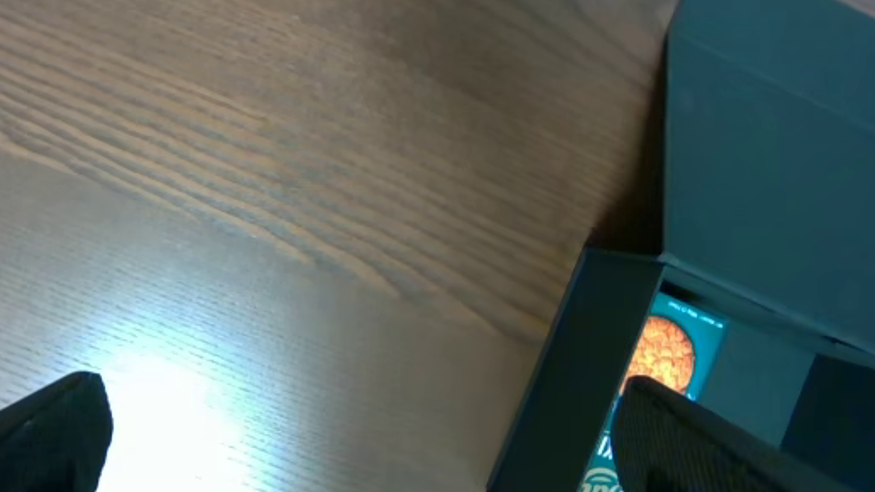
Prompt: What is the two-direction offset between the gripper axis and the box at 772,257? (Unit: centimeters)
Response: You'd move 24.6 cm right and 9.6 cm down.

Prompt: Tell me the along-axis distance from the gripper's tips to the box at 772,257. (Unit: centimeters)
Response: Around 20.7 cm to go.

